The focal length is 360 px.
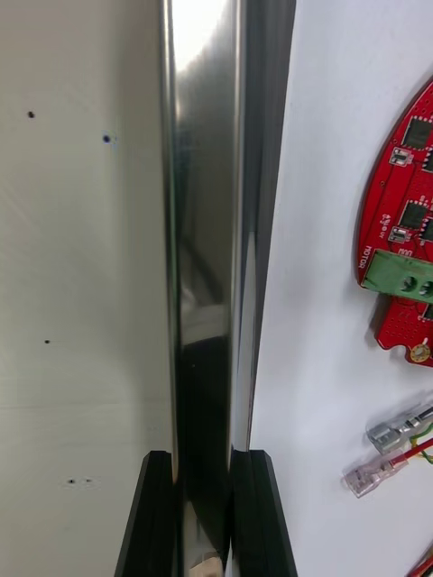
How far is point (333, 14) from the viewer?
0.094 meters

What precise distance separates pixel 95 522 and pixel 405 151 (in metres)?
0.173

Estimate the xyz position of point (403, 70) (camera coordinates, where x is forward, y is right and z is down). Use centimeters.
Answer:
(9.4, 5.2, -5.8)

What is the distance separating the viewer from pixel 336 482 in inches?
6.16

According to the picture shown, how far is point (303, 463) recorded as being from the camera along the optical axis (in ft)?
0.504

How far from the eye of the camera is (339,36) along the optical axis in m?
0.097

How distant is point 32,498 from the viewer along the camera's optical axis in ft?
0.439

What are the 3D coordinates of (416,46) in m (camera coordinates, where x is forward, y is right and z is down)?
(0.092, 0.054, -0.064)

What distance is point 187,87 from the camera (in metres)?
0.058

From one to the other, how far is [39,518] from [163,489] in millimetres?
92

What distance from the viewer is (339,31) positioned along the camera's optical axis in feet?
0.317

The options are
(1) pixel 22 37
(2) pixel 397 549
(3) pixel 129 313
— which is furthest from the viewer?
(2) pixel 397 549

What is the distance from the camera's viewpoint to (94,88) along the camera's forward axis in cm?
8.8

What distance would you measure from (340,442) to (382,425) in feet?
0.058

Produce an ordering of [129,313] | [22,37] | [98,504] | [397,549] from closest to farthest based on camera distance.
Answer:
[22,37]
[129,313]
[98,504]
[397,549]

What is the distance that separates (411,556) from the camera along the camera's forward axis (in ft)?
0.558

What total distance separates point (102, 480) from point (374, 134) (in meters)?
0.152

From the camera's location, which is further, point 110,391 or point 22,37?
point 110,391

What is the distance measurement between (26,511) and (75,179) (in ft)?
0.418

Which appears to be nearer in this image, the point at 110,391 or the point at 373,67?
the point at 373,67

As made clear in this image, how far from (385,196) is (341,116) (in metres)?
0.027

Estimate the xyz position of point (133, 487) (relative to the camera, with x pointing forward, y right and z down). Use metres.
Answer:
(0.136, -0.029, 0.077)

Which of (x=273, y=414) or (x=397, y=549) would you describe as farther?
(x=397, y=549)
